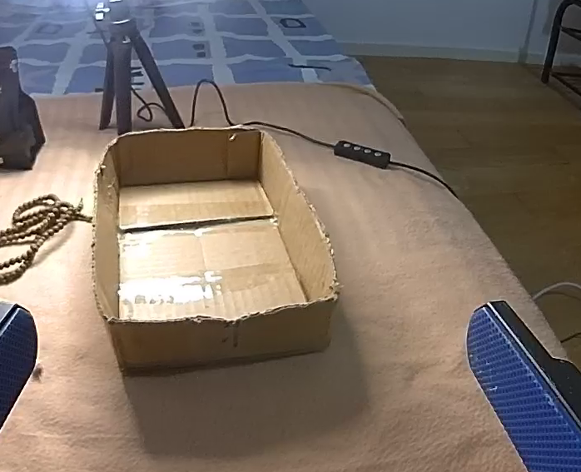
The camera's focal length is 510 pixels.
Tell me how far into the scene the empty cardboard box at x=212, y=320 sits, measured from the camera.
324 mm
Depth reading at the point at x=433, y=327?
418 mm
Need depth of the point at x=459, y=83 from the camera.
1788 mm
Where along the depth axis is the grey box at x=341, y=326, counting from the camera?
I can't find the grey box in this picture.
